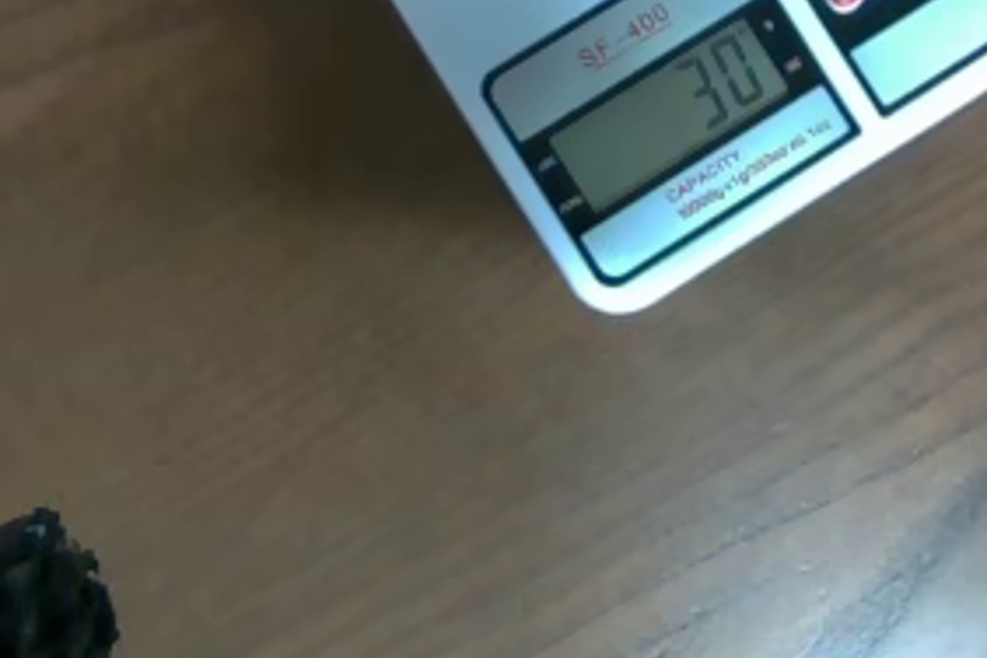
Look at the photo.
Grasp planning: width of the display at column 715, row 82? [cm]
I'd say 2 cm.
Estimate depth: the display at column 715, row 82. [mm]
Somewhere near 255 mm.
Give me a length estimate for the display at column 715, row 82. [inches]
Best guess, 2 in.
